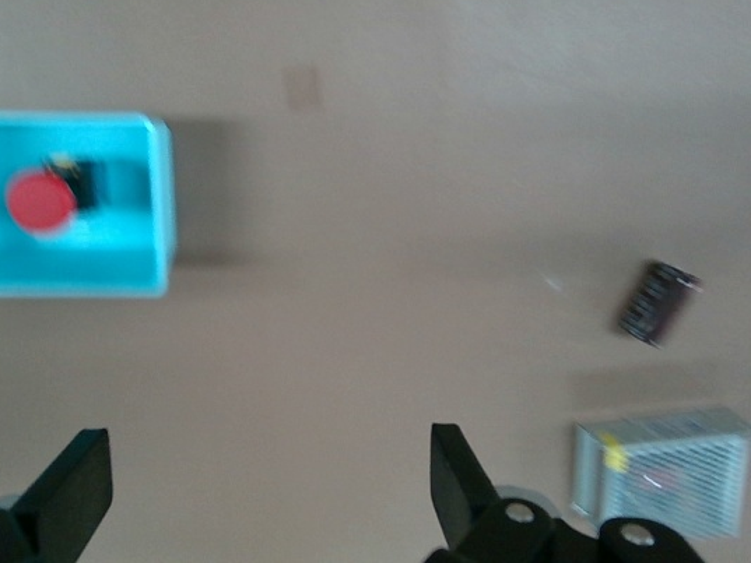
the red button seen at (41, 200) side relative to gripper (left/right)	left
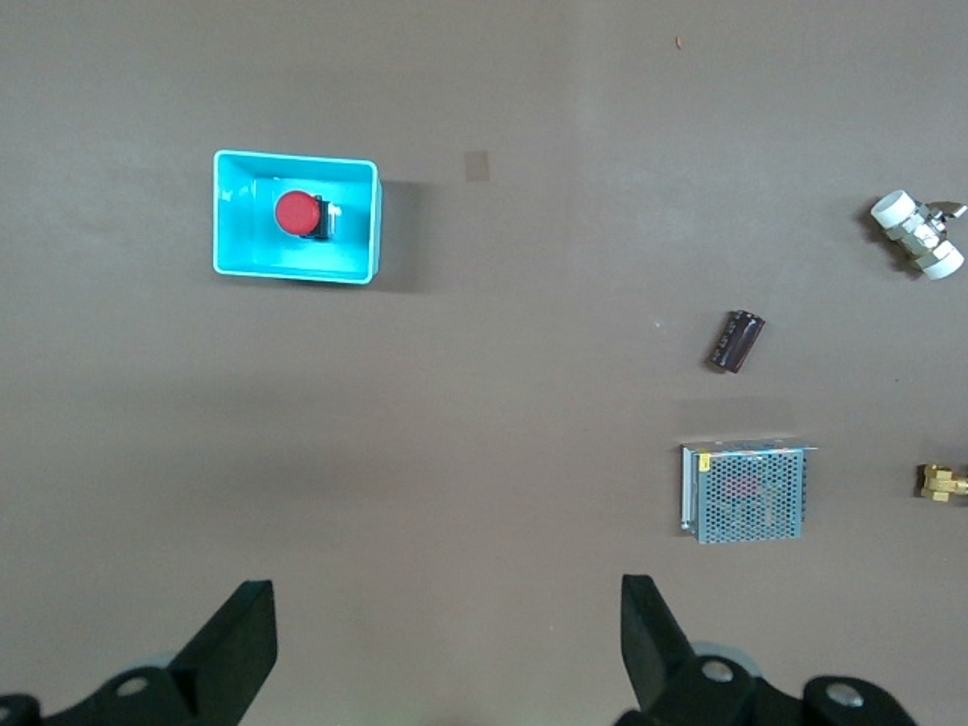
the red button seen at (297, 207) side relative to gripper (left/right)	left
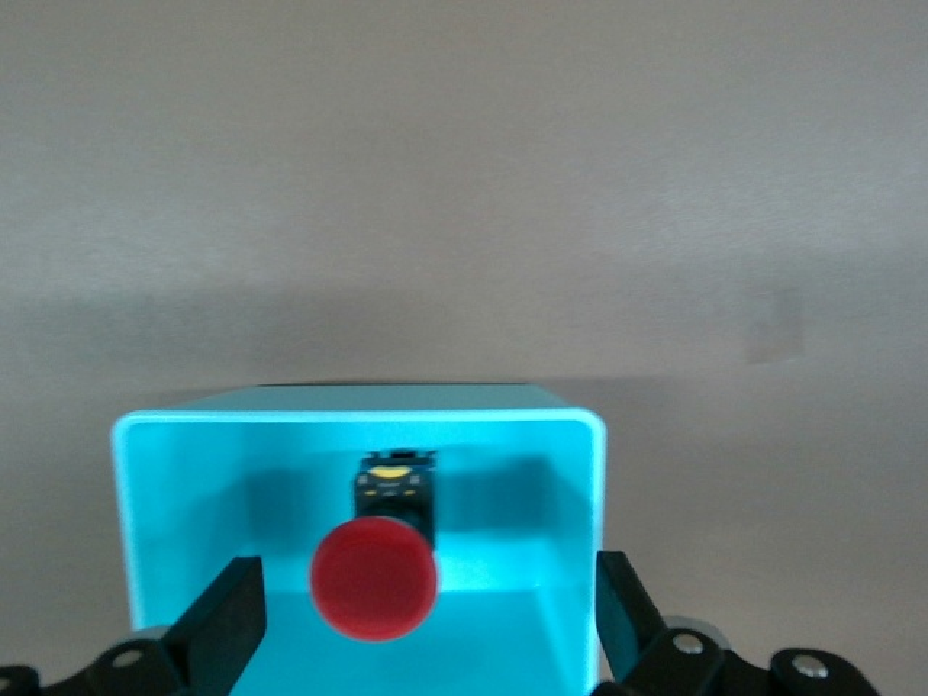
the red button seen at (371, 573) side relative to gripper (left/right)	left
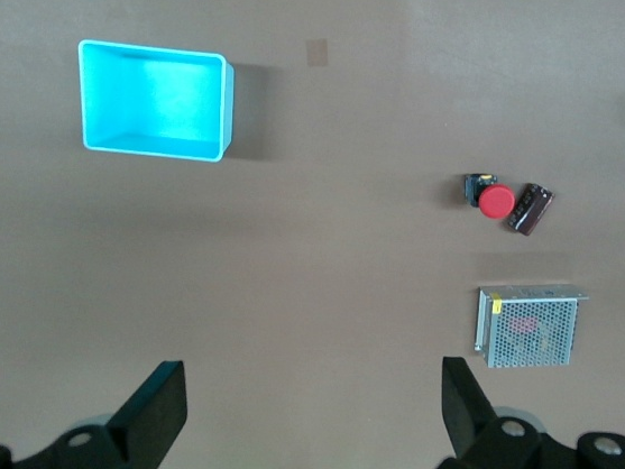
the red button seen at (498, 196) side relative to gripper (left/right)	right
